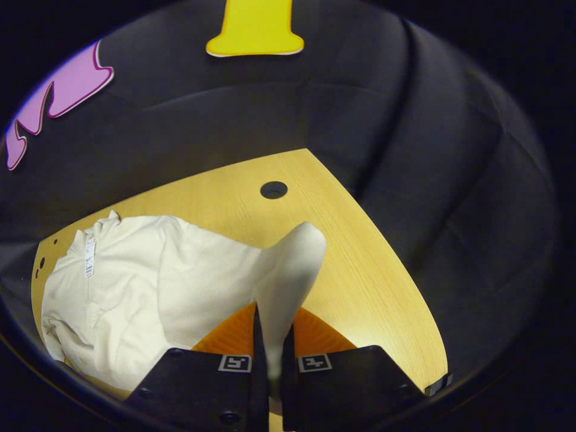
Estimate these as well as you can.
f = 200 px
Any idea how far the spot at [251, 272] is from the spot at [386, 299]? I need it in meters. ~0.202 metres
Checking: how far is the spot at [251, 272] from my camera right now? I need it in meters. ~0.255 metres
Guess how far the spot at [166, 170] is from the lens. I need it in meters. ~0.374 metres
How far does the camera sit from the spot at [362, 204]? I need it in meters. ~0.549 metres
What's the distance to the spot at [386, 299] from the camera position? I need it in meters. ~0.227 metres
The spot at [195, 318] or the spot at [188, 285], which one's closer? the spot at [195, 318]
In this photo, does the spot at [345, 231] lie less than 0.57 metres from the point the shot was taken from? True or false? true
